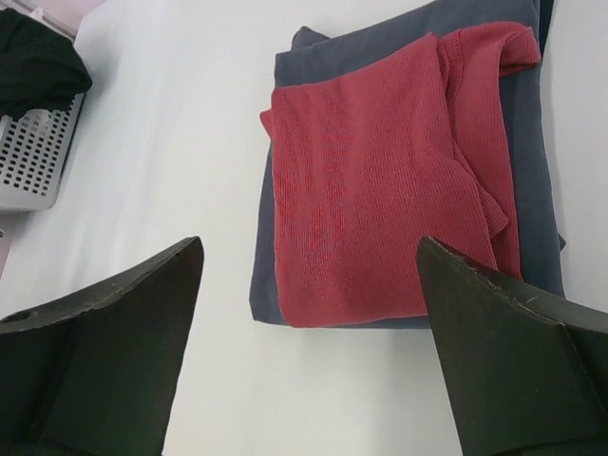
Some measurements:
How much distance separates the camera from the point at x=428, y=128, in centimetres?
Roughly 22.1 cm.
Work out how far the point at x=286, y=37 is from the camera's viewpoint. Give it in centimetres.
About 42.5 cm from the camera.
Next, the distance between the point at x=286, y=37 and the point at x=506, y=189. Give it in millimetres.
Approximately 316 mm.
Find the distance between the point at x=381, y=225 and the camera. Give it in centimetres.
The point at x=381, y=225 sits about 22.8 cm away.
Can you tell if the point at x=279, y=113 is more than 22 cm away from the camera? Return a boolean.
True
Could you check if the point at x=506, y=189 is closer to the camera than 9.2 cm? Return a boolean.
False
